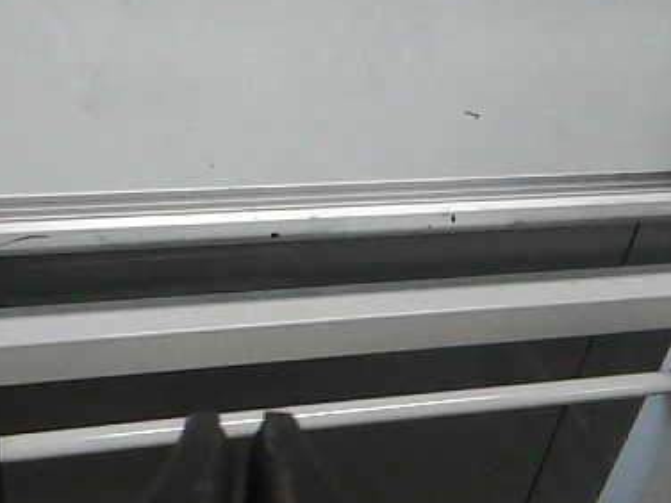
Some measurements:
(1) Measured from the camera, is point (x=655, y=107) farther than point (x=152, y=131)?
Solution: Yes
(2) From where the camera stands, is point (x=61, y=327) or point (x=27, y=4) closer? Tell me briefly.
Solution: Point (x=27, y=4), it seems.
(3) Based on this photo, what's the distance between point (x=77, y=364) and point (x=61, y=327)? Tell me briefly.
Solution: The distance is about 0.6 in.
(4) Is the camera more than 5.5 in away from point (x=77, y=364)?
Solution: Yes
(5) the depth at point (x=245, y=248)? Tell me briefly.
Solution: Around 11.6 in.
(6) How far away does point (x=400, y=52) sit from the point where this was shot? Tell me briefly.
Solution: Somewhere near 10.5 in.
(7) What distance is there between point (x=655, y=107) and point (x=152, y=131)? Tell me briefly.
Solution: Estimated: 6.7 in.
